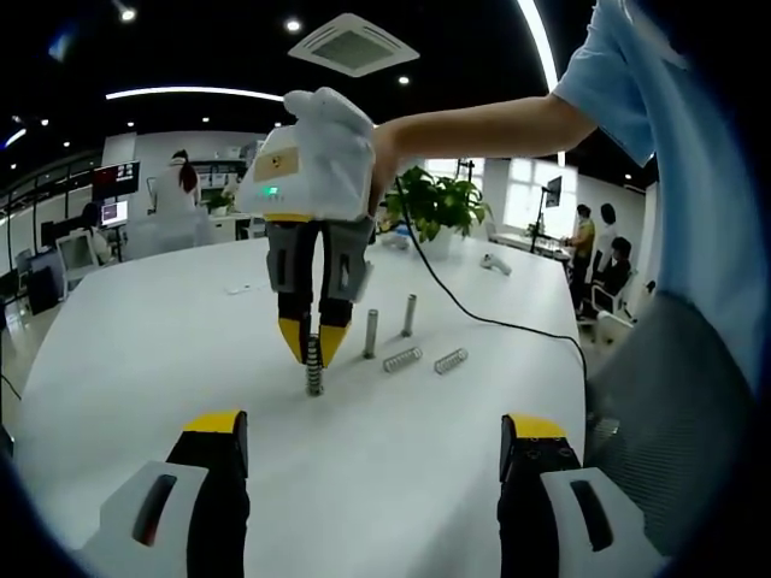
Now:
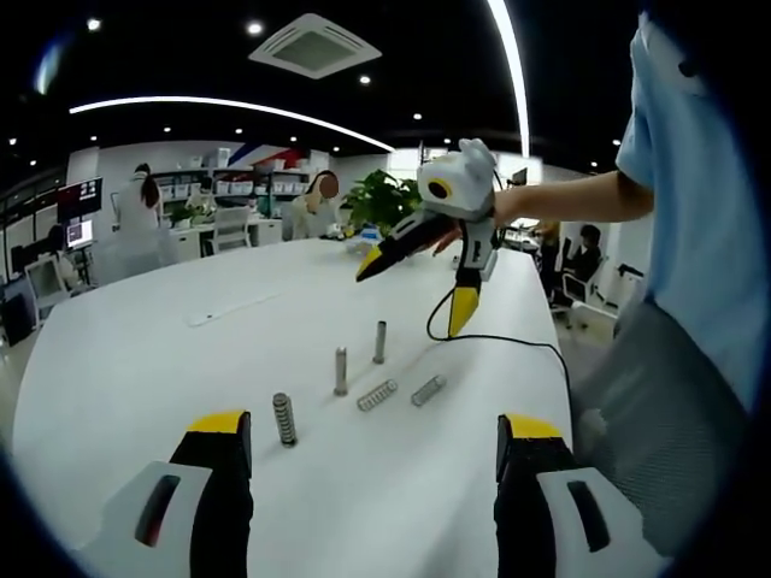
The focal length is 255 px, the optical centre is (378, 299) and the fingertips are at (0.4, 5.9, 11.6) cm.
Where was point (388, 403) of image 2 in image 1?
[412, 368]
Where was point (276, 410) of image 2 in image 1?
[308, 357]
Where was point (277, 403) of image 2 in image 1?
[310, 351]
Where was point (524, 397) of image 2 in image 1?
[540, 384]
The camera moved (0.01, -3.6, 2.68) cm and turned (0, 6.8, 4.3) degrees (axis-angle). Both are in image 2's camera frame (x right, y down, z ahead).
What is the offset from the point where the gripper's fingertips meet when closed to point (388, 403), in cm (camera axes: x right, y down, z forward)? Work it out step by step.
Match in image 1: (412, 368)
Lens distortion: too large to triangulate
Depth by eye ≈ 26.1 cm
Right of the camera ≈ 1.1 cm
Down from the camera ≈ 11.4 cm
Offset = (right, down, depth) - fingertips = (1.1, 11.4, 26.1) - (0.4, 5.9, 11.6) = (0.7, 5.5, 14.5) cm
Between the fingers? no
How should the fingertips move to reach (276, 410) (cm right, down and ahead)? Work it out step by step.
Match in image 1: (308, 357)
Lens distortion: too large to triangulate
Depth by eye ≈ 17.5 cm
Right of the camera ≈ -8.0 cm
Down from the camera ≈ 8.7 cm
Offset = (right, down, depth) - fingertips = (-8.0, 8.7, 17.5) - (0.4, 5.9, 11.6) = (-8.4, 2.8, 5.9) cm
Between the fingers? no
